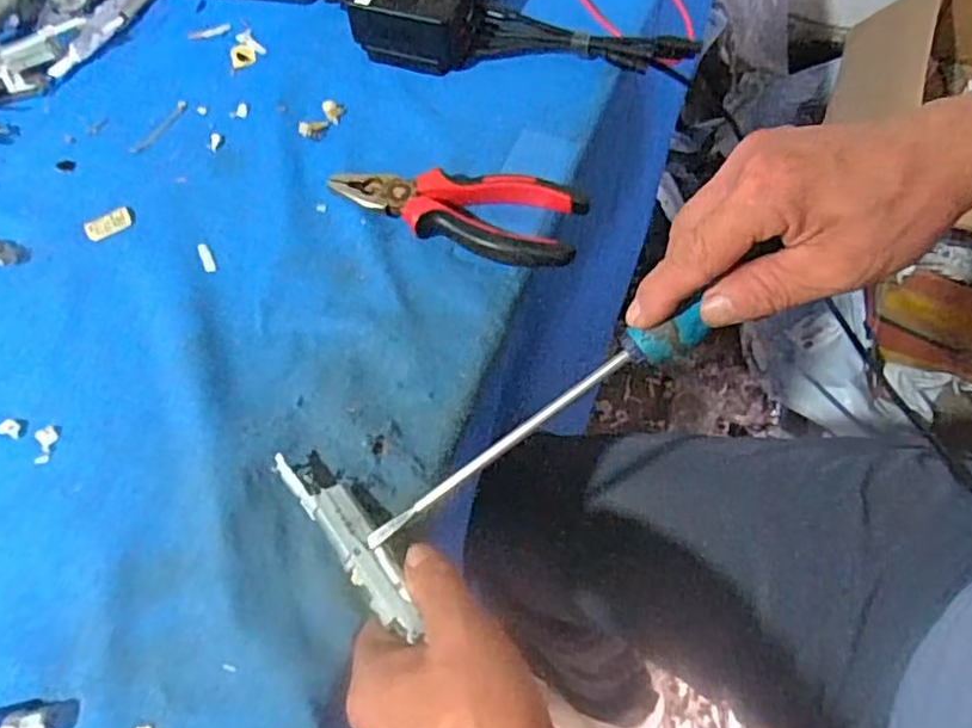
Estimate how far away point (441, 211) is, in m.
0.435
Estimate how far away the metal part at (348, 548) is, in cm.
33.7
